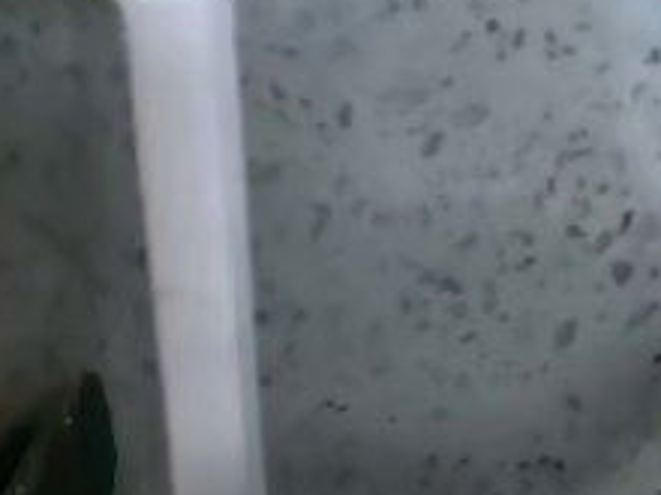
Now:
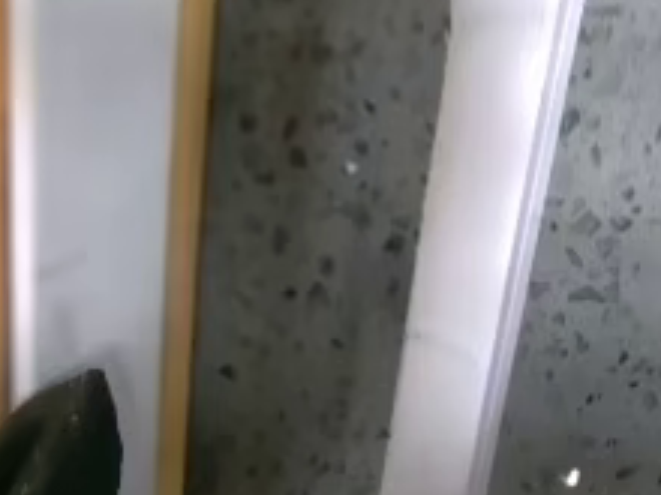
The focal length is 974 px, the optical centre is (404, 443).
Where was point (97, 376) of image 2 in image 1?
on the gripper
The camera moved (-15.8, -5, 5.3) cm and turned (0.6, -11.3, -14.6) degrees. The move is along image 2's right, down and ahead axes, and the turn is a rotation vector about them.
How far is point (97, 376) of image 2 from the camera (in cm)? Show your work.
Match in image 1: it moves with the camera, so can't triangulate
Depth ~ 11.7 cm
